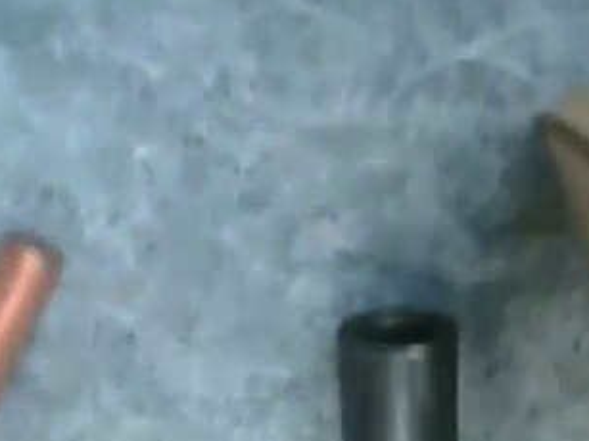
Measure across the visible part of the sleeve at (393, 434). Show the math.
Real span ≈ 1.7 cm
Opposite edges: (342, 434), (457, 434)
Span in pixels = 457 - 342 = 115 px
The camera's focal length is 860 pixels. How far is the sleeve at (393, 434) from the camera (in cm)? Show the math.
Distance = focal length × real span / span in pixels = 860 × 1.7 / 115 = 12.7 cm
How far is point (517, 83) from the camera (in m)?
0.121
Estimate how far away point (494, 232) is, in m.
0.129
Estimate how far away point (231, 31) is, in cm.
11.9
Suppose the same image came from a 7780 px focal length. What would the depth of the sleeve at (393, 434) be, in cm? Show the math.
Distance = focal length × real span / span in pixels = 7780 × 1.7 / 115 = 115.0 cm
